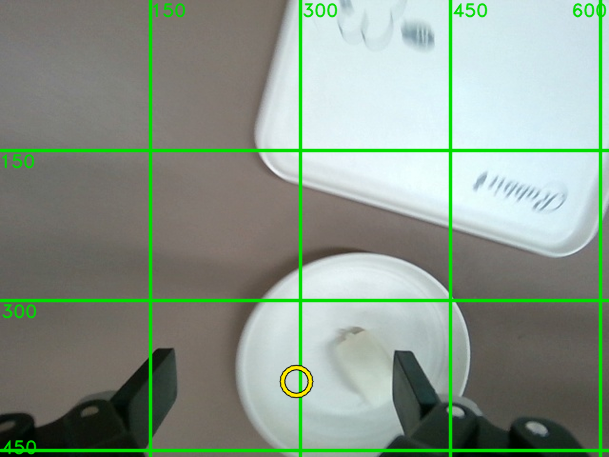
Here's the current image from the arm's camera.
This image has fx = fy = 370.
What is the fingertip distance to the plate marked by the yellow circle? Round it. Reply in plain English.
The plate marked by the yellow circle sits 18cm from the gripper's fingertips.

